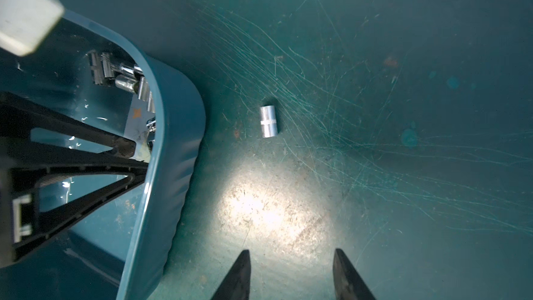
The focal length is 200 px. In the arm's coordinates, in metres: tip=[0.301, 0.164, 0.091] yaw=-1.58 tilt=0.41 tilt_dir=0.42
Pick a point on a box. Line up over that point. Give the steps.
Box: pixel (172, 154)
Spot straight below the gripper: (303, 209)
Error right in the picture ≈ -0.083 m
Error up in the picture ≈ 0.047 m
Picture right, in the arm's axes = (cos(yaw), sin(yaw)) = (cos(-1.58), sin(-1.58)) = (-0.009, -1.000)
Picture up, in the arm's axes = (-sin(yaw), cos(yaw)) = (1.000, -0.009)
Move = error right × picture right + error up × picture up = -0.083 × (-0.009, -1.000) + 0.047 × (1.000, -0.009) = (0.048, 0.083) m
Goal = tip + move = (0.301, 0.164) + (0.048, 0.083) = (0.349, 0.247) m
Length of the move = √(0.048² + 0.083²) = 0.096 m
Lined up before the move (within 0.02 m)? 0.096 ≥ 0.02, so no
